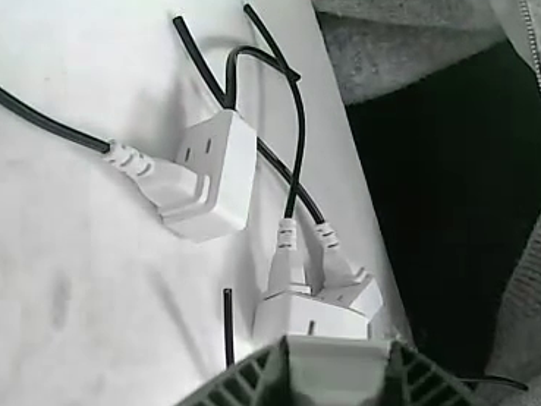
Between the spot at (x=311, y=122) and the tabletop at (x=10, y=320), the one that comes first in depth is the tabletop at (x=10, y=320).
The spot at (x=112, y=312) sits 21.7 cm from the camera.
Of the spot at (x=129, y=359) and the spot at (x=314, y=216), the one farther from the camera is the spot at (x=314, y=216).
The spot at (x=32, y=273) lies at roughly 19.5 cm from the camera.
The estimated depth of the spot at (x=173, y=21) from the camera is 26.8 cm.
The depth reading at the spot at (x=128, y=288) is 22.4 cm.
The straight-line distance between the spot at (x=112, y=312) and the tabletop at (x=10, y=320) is 3.5 cm.
